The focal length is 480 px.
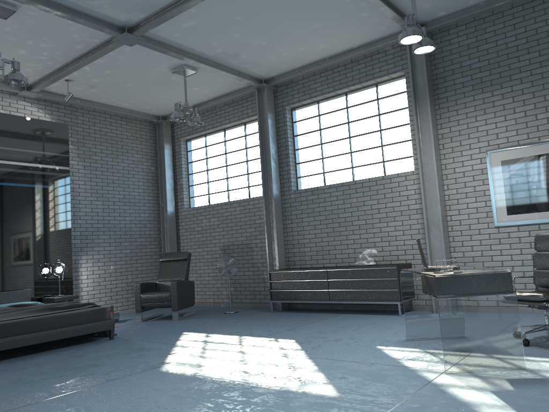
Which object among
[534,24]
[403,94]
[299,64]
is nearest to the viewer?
[534,24]

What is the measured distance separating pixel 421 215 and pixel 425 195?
39cm

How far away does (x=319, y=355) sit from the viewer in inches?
172

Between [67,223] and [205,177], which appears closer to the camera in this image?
[67,223]

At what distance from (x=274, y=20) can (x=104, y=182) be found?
476 cm

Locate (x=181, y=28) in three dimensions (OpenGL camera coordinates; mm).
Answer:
(-1230, 2350, -6287)

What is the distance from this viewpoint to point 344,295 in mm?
6942

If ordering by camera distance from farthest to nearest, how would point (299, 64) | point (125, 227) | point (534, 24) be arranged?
point (125, 227), point (299, 64), point (534, 24)

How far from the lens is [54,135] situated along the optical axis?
27.2ft

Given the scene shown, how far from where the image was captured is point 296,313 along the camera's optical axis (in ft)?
24.3

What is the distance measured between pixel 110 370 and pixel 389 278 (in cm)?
380

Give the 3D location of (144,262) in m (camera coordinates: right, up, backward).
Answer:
(-2.63, -1.14, -9.61)

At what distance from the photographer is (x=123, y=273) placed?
920cm

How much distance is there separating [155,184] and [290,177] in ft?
10.9

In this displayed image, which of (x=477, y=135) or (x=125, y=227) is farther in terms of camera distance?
(x=125, y=227)

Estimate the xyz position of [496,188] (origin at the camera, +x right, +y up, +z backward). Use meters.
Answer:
(2.88, 0.23, -6.18)

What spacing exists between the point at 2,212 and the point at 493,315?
713cm

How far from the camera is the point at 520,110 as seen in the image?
19.9 feet

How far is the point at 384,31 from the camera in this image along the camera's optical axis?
6.82m

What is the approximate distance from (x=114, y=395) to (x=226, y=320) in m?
3.68

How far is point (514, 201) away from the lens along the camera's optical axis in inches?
238

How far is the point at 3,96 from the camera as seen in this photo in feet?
25.7

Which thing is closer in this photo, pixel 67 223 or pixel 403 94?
pixel 403 94
